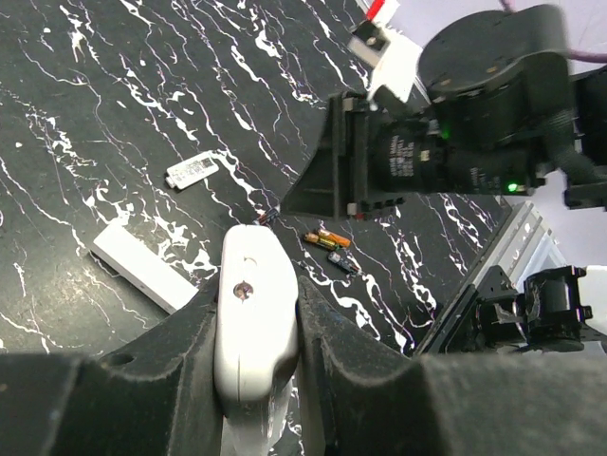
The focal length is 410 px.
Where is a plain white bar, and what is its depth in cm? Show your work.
Location: (119, 249)
Opposite edges: (132, 283), (155, 254)
Size in the image = √((155 − 132)² + (283 − 254)²) = 37 px
Physical size ≈ 3.0 cm
Depth = focal length × physical size ÷ size in the image = 410 × 3.0 ÷ 37 = 33.2 cm
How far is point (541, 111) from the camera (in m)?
0.221
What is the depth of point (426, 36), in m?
0.689
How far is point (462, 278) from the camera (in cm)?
57.8
